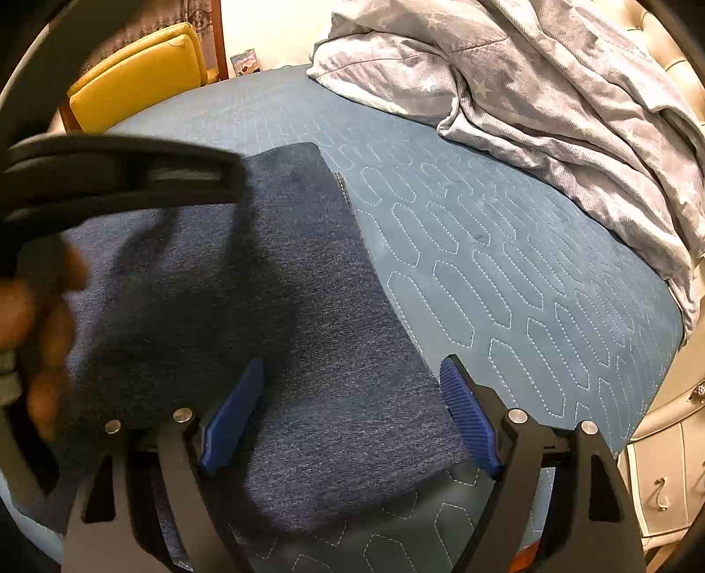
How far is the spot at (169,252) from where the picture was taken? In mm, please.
128 mm.
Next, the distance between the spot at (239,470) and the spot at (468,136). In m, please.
The distance is about 0.399 m.
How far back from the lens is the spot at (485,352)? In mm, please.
The camera is 139 mm from the spot at (485,352).
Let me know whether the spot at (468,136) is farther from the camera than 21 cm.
Yes.
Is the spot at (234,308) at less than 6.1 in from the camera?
Yes.
